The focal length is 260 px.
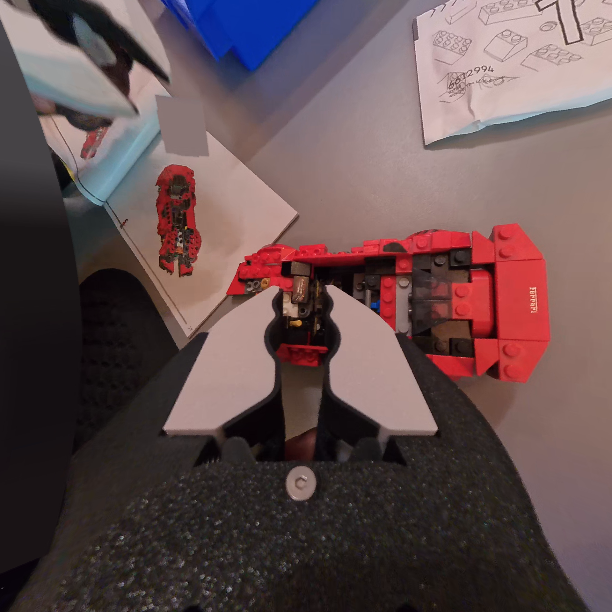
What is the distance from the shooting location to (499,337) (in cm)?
10.1

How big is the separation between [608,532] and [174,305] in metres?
0.272

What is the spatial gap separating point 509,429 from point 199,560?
0.463 ft

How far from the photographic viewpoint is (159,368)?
188 millimetres

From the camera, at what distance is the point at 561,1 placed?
0.137 metres

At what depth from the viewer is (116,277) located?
229mm

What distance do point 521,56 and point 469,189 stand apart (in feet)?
0.243

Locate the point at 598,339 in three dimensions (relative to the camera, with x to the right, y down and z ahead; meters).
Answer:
(0.131, 0.015, 0.115)

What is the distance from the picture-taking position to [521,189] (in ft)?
0.441

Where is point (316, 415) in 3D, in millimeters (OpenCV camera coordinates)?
(7, 67, 157)

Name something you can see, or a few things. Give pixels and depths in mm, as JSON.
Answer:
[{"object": "small red plate", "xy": [301, 354], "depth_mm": 145}, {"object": "grey table", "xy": [364, 165], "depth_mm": 169}]

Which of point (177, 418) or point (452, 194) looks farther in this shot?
point (452, 194)

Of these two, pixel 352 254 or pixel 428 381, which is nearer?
pixel 428 381

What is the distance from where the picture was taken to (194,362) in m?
0.081

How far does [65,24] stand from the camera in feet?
0.448

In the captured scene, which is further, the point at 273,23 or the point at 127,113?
the point at 273,23

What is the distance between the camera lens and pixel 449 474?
0.055 meters
